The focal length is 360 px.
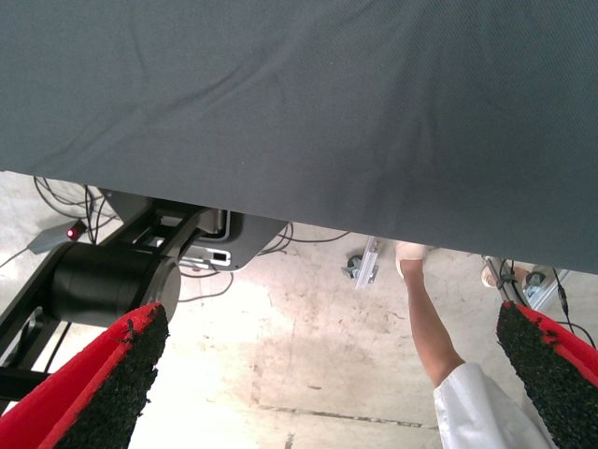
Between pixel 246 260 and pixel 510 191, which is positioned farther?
pixel 246 260

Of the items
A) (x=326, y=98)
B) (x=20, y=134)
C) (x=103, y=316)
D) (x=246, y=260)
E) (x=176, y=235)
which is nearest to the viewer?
(x=326, y=98)

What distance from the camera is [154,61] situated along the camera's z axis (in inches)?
7.70

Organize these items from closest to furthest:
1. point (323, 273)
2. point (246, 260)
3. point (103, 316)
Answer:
point (103, 316) → point (246, 260) → point (323, 273)

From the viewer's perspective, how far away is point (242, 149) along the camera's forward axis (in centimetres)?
22.5

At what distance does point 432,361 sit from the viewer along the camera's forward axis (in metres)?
0.95

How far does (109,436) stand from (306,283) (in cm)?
142.9

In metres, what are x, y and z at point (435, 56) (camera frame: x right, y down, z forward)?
(0.070, -0.092, 0.188)

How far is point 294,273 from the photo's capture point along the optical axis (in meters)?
1.45

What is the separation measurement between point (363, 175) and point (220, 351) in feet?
5.73

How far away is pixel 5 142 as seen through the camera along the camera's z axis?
0.23 metres

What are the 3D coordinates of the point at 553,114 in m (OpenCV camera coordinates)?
(0.142, -0.066, 0.202)

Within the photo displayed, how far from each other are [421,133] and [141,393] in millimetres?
195

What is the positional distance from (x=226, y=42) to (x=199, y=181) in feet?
0.29

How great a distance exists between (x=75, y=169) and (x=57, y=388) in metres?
0.22

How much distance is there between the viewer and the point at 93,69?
20.0 cm

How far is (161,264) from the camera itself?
542 millimetres

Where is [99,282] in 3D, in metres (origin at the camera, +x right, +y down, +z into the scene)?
(-0.290, 0.072, 0.507)

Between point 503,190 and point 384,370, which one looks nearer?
point 503,190

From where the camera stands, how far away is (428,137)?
214 mm

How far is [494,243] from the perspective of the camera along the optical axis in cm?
26.0

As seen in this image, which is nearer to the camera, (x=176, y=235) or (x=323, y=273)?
(x=176, y=235)

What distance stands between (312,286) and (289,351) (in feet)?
1.54
